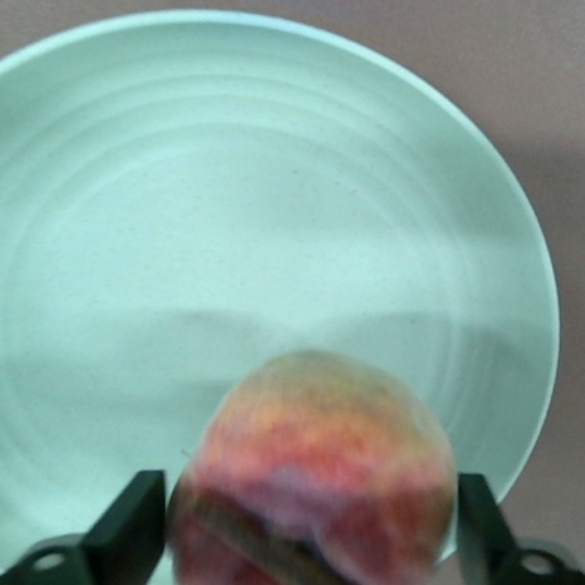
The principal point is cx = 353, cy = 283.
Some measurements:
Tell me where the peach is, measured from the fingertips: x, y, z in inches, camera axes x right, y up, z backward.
(0.1, 0.9, 1.3)
